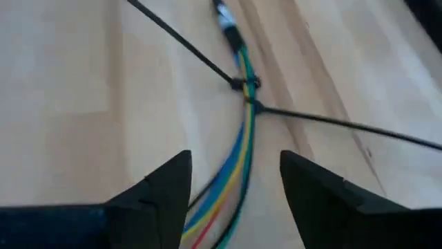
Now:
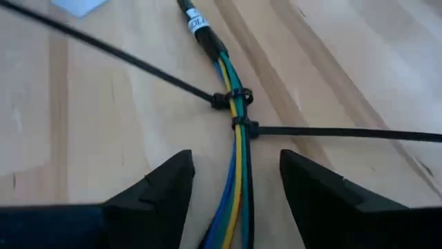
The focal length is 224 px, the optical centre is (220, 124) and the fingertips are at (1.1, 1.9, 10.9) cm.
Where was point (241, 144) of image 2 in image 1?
[249, 124]
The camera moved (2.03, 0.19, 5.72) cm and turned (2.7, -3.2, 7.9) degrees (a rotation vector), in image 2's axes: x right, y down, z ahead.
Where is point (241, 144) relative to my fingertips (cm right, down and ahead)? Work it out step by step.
Same point in image 1: (249, 124)
Lens distortion: small
With the camera's turn undone = (249, 124) rotated by (-2.7, 3.2, -7.9) degrees = (262, 130)
Shift in x = 262 - 241 = 21 px
Pixels from centre = 262 - 220 = 42 px
Depth = (focal length × move right - pixels from centre × move ahead) / shift = (224 × 2.03 - 42 × 5.72) / 21 = (454.72 - 240.24) / 21 = 214.48 / 21 = 10.2 cm
Right of the camera = (x - centre x) × depth / focal length = (241 - 220) × 10.2 / 224 = 1.0 cm
Down from the camera = (y - centre y) × depth / focal length = (144 - 124) × 10.2 / 224 = 0.9 cm
From the fingertips = (right, down, depth) - fingertips = (1.0, 0.9, 10.2) - (1.1, 1.9, 10.9) = (-0.1, -1.0, -0.7) cm
Would closing now pinch that exact spot? maybe
